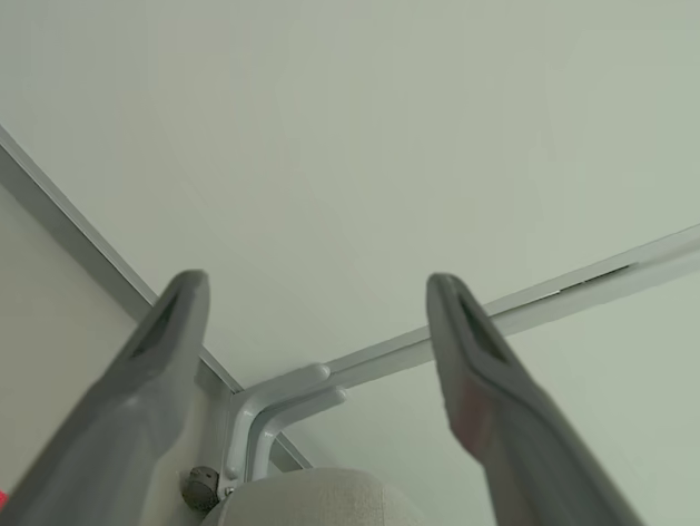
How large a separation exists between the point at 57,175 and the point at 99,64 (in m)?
0.167

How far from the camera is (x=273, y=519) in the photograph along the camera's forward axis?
654 mm

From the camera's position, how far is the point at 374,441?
1.019 metres

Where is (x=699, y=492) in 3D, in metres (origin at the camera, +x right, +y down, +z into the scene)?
(0.723, 0.475, 1.175)

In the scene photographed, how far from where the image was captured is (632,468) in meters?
1.111

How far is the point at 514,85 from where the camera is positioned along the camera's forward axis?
63.8 cm

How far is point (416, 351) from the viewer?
89.1 centimetres

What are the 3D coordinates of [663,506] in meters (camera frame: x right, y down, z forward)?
(0.666, 0.518, 1.202)

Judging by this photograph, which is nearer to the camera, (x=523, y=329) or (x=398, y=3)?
(x=398, y=3)

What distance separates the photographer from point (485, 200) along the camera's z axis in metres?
0.729

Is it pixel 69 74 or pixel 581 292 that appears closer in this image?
pixel 69 74

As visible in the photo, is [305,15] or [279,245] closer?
[305,15]

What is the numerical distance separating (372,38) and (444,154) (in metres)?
0.170

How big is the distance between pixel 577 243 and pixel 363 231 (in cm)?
29.7

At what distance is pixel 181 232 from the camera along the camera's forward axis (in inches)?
28.63

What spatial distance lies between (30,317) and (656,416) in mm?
1032

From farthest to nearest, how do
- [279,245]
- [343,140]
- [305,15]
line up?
[279,245]
[343,140]
[305,15]

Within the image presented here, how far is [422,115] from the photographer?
0.652 meters

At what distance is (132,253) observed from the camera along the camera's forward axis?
29.28 inches

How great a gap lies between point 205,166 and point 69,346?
0.974ft

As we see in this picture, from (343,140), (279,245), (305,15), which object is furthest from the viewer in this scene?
(279,245)

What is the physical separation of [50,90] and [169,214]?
0.671 feet

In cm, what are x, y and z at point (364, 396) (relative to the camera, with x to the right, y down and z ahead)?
(2.5, 22.9, 94.8)
